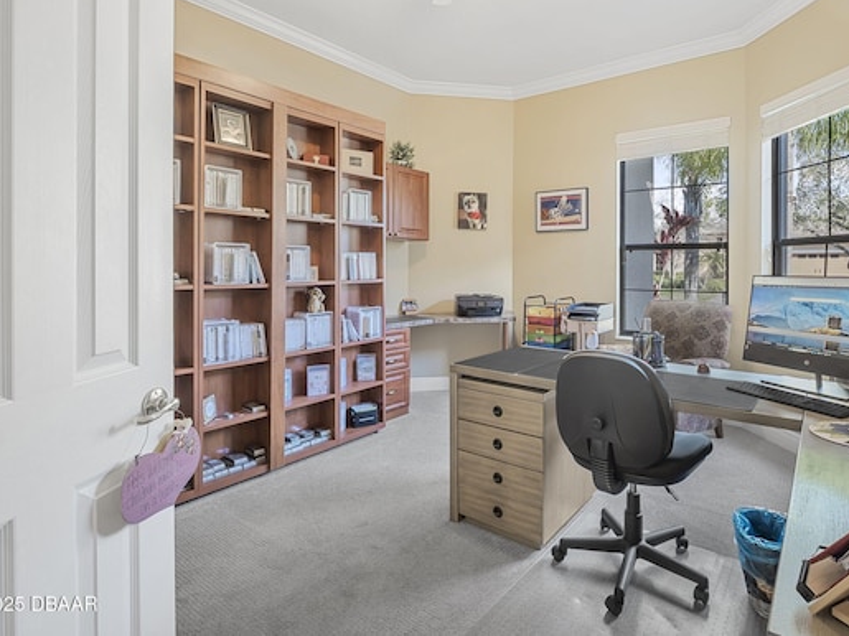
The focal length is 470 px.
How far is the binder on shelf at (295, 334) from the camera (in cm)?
318.8
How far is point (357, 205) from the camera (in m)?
3.67
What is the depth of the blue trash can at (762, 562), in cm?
168.1
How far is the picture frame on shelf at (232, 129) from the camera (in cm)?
290.2
